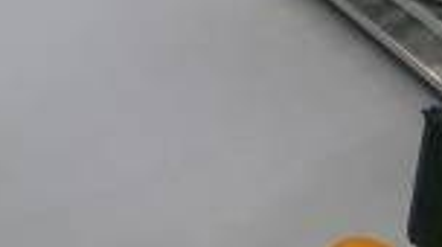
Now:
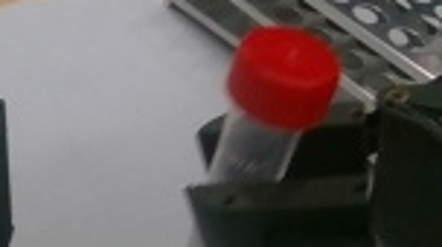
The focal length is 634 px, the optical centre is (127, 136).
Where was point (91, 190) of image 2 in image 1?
[164, 75]
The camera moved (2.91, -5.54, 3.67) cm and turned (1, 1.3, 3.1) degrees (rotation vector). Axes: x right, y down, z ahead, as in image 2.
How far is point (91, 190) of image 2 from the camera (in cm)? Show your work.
Same point in image 1: (164, 75)
Lens distortion: small
Without the rotation = (164, 75) rotated by (-1, -1.3, -3.1) degrees = (146, 85)
Parallax in y = 85 - 190 = -105 px
Pixels from centre = 85 - 136 = -51 px
Depth = (focal length · move down - pixels from centre · move ahead) / parallax = (634 · (-5.54) - (-51) · 3.67) / (-105) = (-3512.36 - (-187.17)) / (-105) = -3325.19 / (-105) = 31.7 cm
